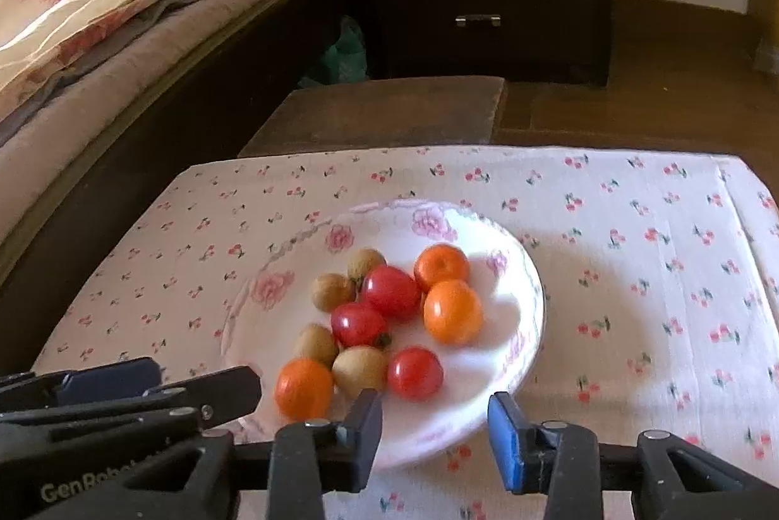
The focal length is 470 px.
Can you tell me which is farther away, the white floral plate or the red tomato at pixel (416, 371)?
the white floral plate
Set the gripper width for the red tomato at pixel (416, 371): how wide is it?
around 28 mm
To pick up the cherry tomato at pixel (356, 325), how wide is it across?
around 32 mm
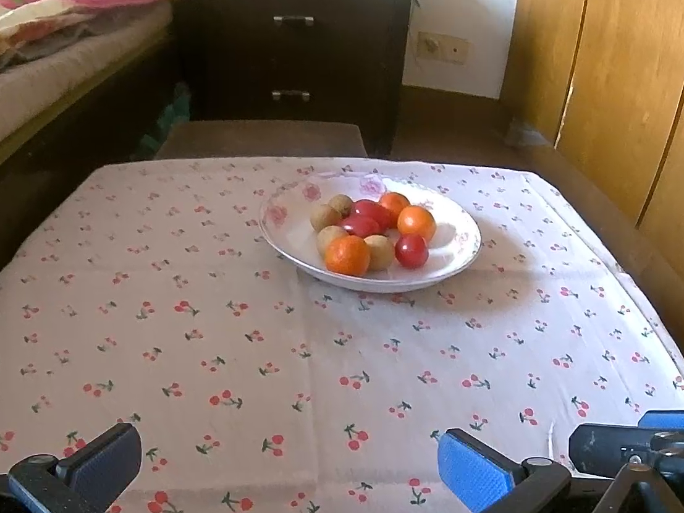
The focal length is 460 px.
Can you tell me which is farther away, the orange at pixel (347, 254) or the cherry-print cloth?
the orange
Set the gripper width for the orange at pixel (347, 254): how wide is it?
around 32 mm
